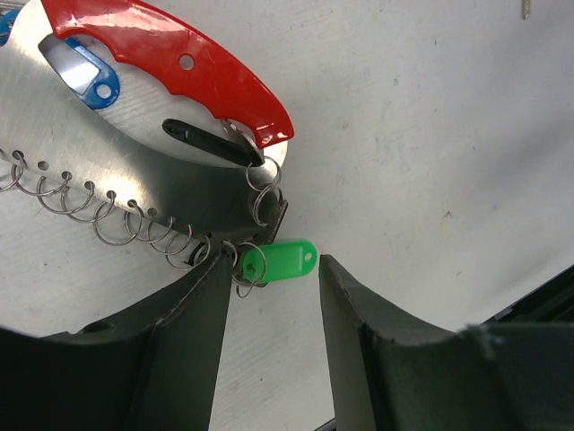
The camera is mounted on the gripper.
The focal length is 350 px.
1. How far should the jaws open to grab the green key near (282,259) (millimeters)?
roughly 23 mm
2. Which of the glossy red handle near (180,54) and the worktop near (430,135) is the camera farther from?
the worktop
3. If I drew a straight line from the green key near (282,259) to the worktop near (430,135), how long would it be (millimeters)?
roughly 129 mm
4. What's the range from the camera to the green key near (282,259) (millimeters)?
roughly 204 mm
